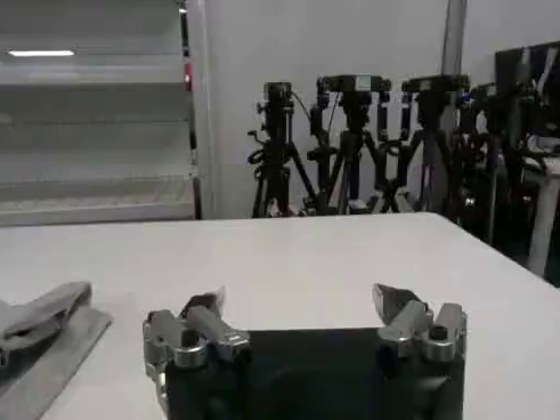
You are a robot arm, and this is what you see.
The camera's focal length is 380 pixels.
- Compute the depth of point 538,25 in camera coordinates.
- 1.69m
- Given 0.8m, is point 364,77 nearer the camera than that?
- No
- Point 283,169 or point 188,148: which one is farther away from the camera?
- Point 188,148
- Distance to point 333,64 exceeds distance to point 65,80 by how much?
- 0.62m
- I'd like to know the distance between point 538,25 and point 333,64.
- 0.98m
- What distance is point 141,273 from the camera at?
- 0.50m
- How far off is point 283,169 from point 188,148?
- 0.47m
